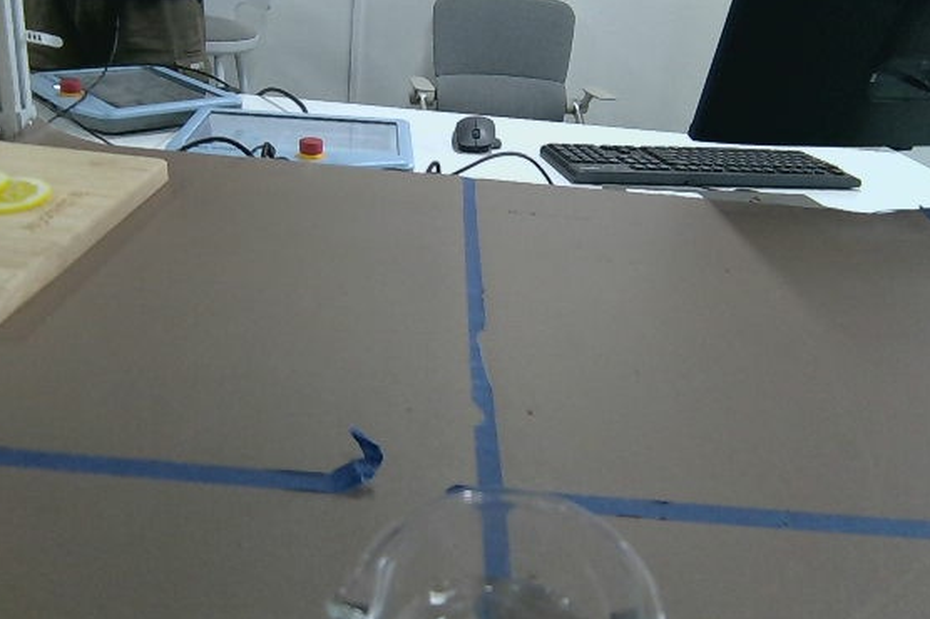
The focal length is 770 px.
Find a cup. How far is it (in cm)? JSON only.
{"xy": [489, 562], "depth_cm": 24.3}
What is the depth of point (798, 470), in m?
0.330
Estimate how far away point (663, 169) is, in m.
1.061
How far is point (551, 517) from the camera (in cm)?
27.9
